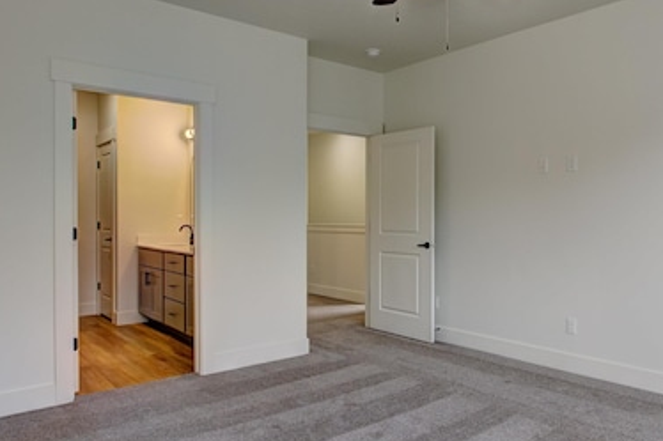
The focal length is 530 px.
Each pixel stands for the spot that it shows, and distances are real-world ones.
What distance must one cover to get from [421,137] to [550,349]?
223cm

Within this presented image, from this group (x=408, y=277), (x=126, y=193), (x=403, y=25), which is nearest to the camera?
(x=403, y=25)

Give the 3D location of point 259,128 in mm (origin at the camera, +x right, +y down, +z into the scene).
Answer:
(-555, -750, 4416)

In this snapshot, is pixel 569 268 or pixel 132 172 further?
pixel 132 172

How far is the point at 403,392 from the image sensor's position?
11.5 ft

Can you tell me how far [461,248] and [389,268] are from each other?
2.90 feet

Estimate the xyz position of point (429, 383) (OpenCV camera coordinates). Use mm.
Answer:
(708, 1154, 3662)

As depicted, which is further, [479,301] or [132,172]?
[132,172]

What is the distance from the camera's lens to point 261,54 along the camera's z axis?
4414mm

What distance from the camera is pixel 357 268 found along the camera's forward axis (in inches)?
288

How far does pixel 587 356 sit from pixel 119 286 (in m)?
4.78

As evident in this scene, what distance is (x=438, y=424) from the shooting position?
2.94 metres

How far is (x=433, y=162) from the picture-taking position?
15.8ft

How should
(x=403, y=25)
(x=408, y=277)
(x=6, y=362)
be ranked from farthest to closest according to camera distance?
(x=408, y=277) > (x=403, y=25) > (x=6, y=362)

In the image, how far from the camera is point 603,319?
3580 millimetres

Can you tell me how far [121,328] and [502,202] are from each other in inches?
162

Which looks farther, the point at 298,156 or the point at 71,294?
the point at 298,156

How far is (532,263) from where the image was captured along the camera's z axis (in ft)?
13.4

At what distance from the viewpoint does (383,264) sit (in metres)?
5.41

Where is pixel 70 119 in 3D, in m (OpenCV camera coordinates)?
(-1.64, -0.65, 3.67)

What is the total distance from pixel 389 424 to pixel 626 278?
1.95 meters

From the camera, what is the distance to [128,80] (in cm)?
385

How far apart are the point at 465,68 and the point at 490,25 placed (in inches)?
25.7
